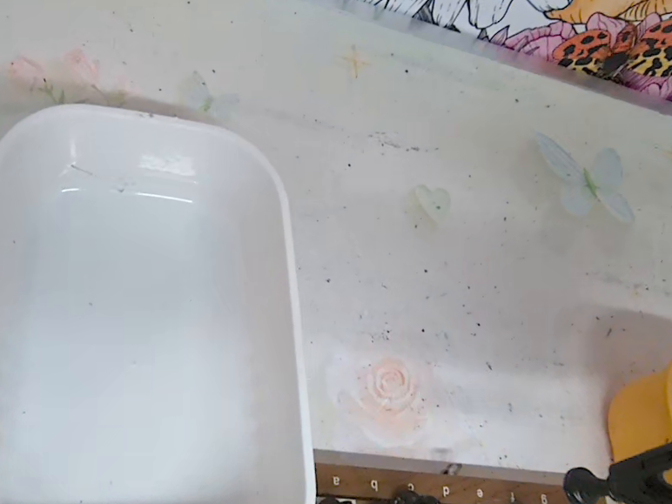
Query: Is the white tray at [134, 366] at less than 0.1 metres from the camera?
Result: no
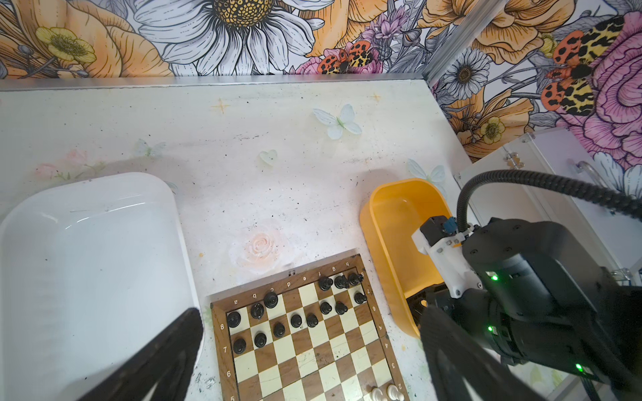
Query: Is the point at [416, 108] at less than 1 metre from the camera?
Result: yes
